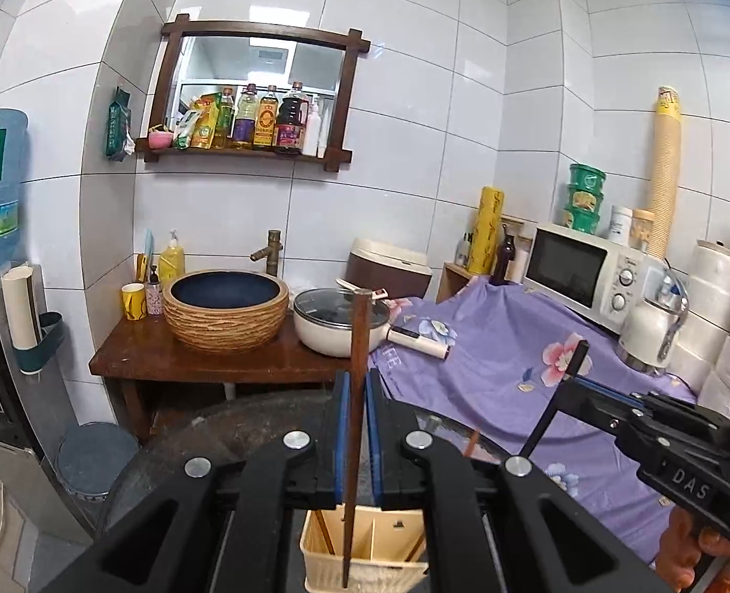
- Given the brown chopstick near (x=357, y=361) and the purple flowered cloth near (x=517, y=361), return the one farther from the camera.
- It would be the purple flowered cloth.
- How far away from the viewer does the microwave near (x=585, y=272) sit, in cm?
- Somewhere near 83.0cm.
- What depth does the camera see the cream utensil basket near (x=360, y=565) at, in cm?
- The camera is 23.4cm from the cream utensil basket near (x=360, y=565).
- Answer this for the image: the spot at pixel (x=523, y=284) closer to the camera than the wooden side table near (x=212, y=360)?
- no
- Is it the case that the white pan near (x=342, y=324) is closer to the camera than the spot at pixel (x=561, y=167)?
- yes
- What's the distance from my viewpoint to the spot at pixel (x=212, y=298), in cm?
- About 99.1cm.
